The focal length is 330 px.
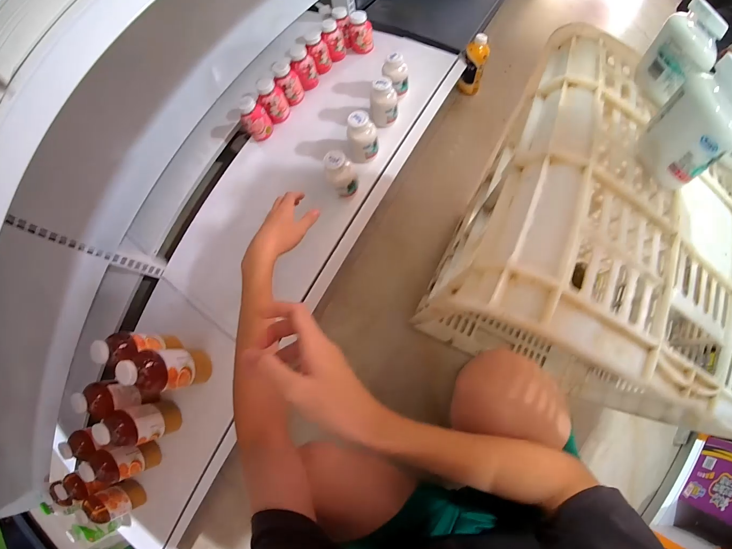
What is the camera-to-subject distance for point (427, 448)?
9.23 inches

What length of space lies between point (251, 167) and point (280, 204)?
285mm

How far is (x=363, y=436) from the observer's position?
9.00 inches

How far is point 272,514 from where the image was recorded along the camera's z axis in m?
0.272

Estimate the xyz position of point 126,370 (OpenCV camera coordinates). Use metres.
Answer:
(-0.379, 0.161, 0.405)

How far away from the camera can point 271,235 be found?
1.470 ft

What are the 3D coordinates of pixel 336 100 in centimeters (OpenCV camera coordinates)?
(-7.2, -41.5, 71.1)

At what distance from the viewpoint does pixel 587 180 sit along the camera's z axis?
176mm

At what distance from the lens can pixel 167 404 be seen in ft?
1.929

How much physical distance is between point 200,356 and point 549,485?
63.9 centimetres

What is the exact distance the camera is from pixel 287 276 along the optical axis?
656mm

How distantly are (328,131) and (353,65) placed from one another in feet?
0.795

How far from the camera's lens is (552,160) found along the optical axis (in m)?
0.196

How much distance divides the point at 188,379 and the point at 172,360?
5.6 centimetres

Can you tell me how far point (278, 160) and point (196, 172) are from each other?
23.4cm

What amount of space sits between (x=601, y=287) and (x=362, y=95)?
69.4 cm

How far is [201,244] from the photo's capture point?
0.689 meters

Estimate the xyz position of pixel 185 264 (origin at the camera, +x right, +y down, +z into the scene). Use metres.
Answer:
(-0.415, -0.018, 0.678)
